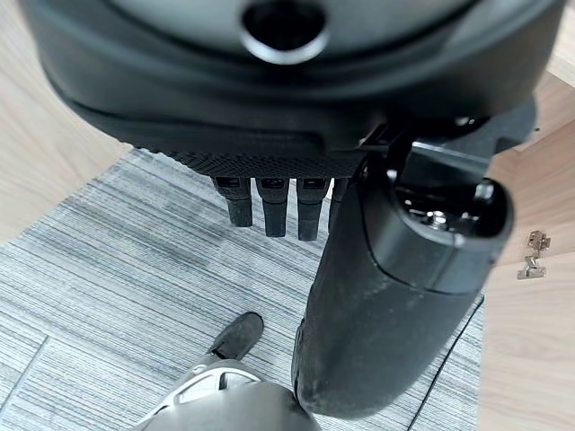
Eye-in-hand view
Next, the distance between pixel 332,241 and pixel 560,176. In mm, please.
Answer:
677 mm
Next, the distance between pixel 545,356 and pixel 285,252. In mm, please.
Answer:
490 mm
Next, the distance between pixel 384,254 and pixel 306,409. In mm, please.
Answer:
79 mm
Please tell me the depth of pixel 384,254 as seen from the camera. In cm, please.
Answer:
5.5 cm
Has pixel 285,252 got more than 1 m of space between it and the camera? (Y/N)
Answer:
N
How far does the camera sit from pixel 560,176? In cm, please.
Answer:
52.2 cm
